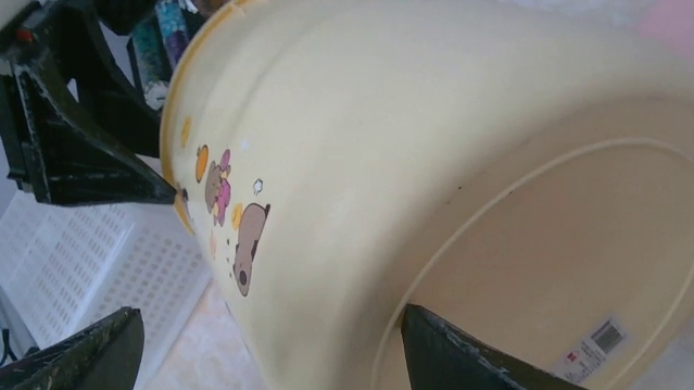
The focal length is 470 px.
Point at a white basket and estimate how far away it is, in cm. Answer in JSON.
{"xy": [83, 262], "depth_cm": 51.3}
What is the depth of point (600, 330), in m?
0.188
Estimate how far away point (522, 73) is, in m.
0.123
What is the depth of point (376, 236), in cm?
12.8
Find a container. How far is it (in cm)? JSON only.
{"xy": [454, 154], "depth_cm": 12.2}
